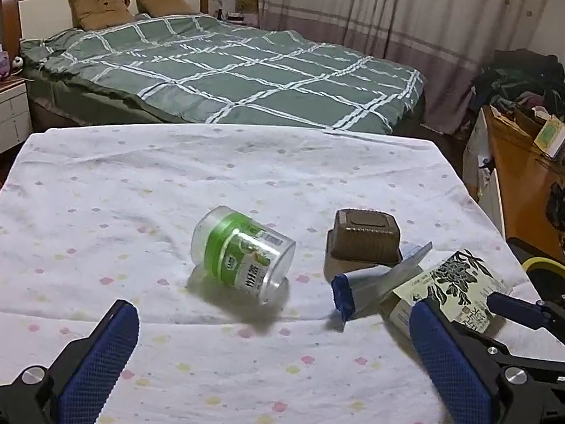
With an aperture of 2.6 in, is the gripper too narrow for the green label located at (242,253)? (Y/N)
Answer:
N.
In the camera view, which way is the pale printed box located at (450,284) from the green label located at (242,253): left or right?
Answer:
Right.
